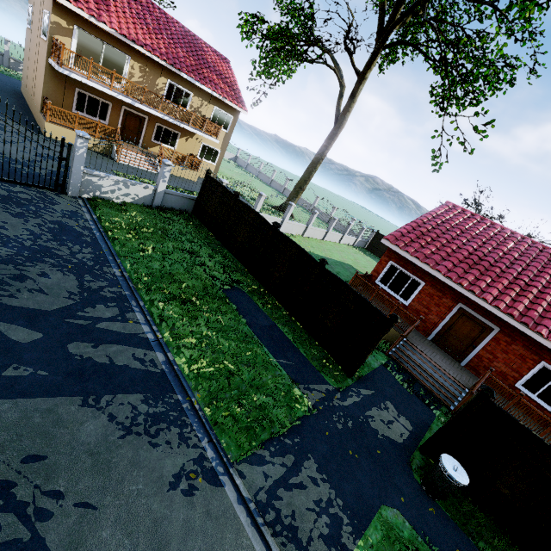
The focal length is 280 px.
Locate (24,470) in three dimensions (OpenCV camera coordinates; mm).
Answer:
(-3528, 2741, 3873)

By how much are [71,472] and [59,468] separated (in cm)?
17

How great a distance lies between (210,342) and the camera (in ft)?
25.1

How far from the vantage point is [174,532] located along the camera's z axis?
4.05m

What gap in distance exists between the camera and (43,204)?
9750 mm

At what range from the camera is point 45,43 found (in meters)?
15.7

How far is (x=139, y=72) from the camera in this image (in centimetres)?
1839

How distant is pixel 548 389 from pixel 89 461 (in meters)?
14.8

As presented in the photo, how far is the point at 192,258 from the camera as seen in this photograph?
36.2 feet

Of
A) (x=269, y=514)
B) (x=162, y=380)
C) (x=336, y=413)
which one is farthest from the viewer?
(x=336, y=413)

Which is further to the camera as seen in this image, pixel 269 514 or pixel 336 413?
pixel 336 413

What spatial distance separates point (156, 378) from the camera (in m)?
6.04

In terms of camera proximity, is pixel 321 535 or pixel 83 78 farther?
pixel 83 78

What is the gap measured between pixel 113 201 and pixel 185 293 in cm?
686

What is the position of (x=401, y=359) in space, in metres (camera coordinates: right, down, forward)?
(5.19, 3.45, 11.34)

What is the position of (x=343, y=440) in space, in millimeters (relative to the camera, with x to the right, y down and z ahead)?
(1663, 4056, 6777)

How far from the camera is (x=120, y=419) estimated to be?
16.4 ft

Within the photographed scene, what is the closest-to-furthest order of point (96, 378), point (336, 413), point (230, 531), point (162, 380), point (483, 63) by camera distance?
1. point (230, 531)
2. point (96, 378)
3. point (162, 380)
4. point (336, 413)
5. point (483, 63)

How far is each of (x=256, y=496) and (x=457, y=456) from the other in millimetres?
5491

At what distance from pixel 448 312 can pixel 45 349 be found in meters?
14.4

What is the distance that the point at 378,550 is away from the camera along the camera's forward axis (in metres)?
5.04

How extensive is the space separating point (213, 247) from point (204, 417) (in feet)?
27.5
